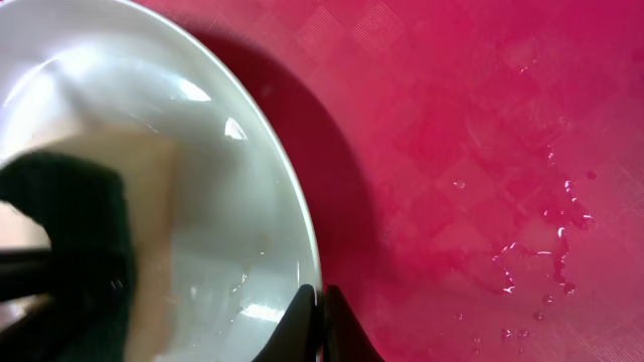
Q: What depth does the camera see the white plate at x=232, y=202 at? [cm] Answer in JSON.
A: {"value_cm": 11.2}
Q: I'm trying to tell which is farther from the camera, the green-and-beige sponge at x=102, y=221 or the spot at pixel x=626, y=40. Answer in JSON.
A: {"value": "green-and-beige sponge at x=102, y=221"}
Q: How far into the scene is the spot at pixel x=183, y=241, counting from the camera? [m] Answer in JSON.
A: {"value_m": 0.120}
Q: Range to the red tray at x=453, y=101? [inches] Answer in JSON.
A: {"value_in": 3.6}
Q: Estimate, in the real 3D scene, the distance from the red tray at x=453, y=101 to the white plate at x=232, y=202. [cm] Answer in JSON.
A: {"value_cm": 7.6}
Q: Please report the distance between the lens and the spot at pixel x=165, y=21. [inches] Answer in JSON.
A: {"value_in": 4.1}
